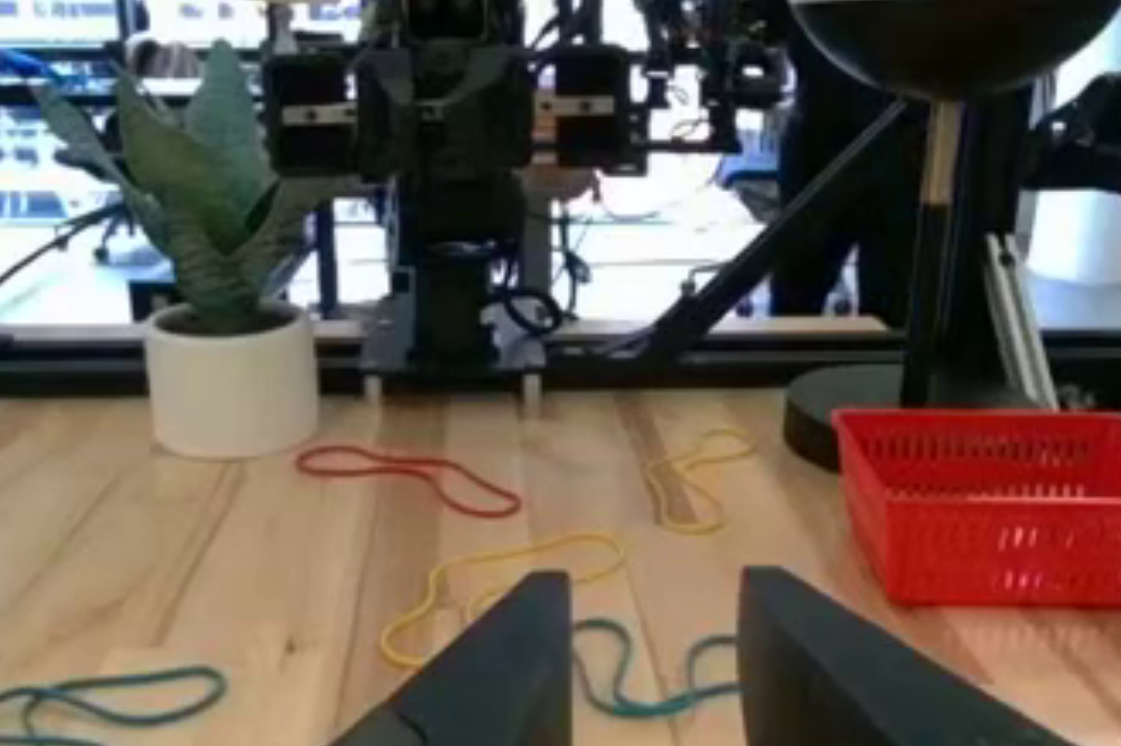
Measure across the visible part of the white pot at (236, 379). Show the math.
Physical size ≈ 9.4 cm
Opposite edges: (152, 385), (316, 379)
Apparent size = sqrt((316 - 152)^2 + (385 - 379)^2) = 164 px
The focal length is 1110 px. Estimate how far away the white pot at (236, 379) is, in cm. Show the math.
Depth = focal length * physical size / apparent size = 1110 * 9.4 / 164 = 63.6 cm
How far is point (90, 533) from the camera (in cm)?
55.6
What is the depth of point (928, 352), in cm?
66.1
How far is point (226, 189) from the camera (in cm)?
61.7
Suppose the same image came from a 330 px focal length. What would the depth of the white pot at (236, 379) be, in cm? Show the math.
Depth = focal length * physical size / apparent size = 330 * 9.4 / 164 = 18.9 cm
